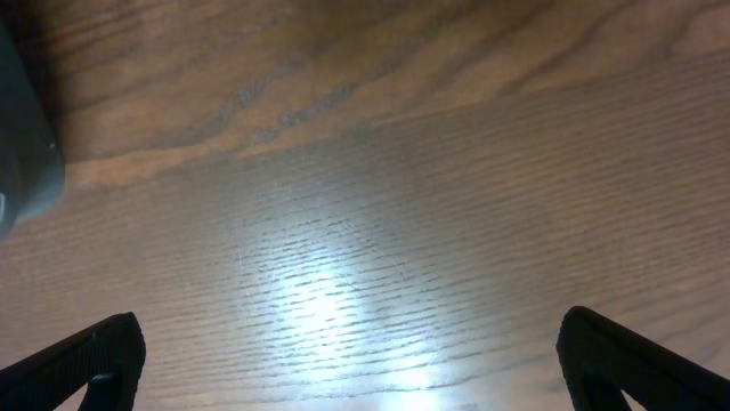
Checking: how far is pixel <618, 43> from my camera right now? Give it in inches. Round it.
7 in, roughly.
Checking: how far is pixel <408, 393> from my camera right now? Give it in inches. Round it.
9 in, roughly.
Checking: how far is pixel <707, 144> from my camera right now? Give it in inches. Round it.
7 in, roughly.
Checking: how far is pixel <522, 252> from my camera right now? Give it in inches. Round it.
8 in, roughly.
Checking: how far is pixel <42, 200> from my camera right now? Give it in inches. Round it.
8 in, roughly.
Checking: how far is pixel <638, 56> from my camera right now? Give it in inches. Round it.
7 in, roughly.
